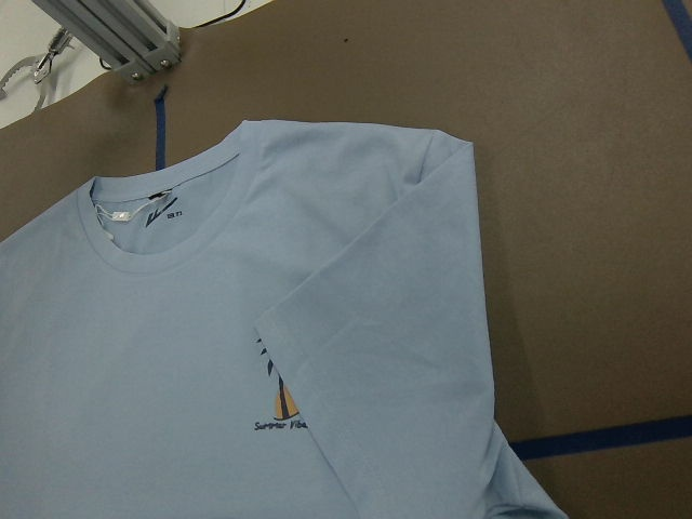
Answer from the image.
Which is at a greater distance from the camera, the surface at (245,172) or the surface at (316,277)? Use a full sentence.

Checking the surface at (245,172) against the surface at (316,277), the farther from the camera turns out to be the surface at (245,172).

Can you tell how far the surface at (276,58) is from the camera (cm)? Use a full sentence.

The z-distance from the camera to the surface at (276,58) is 43.1 cm.

Depth of the surface at (293,210) from the viewer (cm)? Use a full sentence.

The depth of the surface at (293,210) is 37.4 cm.

Find the real distance, not the image one, between the surface at (600,301) and the surface at (276,58). (Unit: cm) Use a full sentence.

distance from the surface at (600,301) to the surface at (276,58) is roughly 32.0 cm

The surface at (398,364) is how far from the camera (cm)? Use a full sentence.

The depth of the surface at (398,364) is 30.7 cm.

How far from the camera would you say the surface at (600,301) is (cm)? Use a full sentence.

From where the picture was taken, the surface at (600,301) is about 27.9 cm away.

Camera distance of the surface at (468,160) (cm)? Use a full sentence.

Along the camera's viewing axis, the surface at (468,160) is 32.9 cm out.

